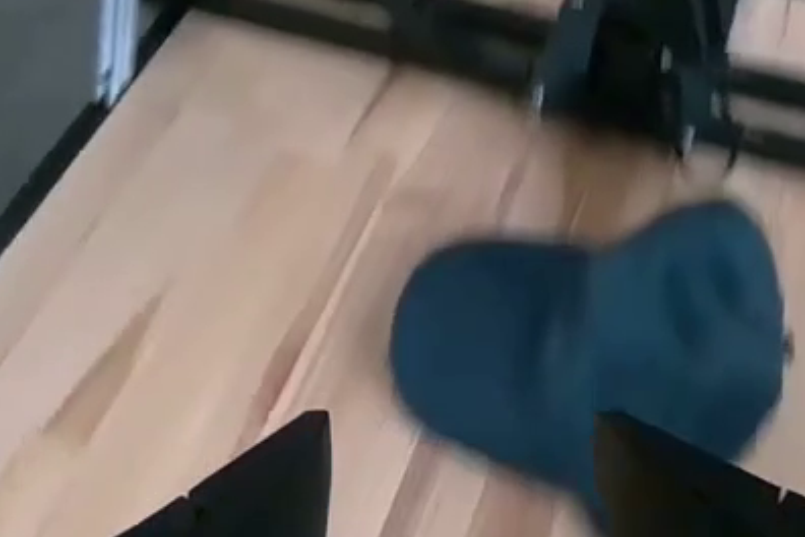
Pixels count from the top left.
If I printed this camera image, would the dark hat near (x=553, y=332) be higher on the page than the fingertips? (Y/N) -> Y
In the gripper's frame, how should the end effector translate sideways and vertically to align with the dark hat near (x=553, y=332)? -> right by 0.064 m, down by 0.072 m
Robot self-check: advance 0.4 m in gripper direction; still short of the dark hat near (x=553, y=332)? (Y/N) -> N
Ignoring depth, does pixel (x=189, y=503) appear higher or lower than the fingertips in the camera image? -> lower
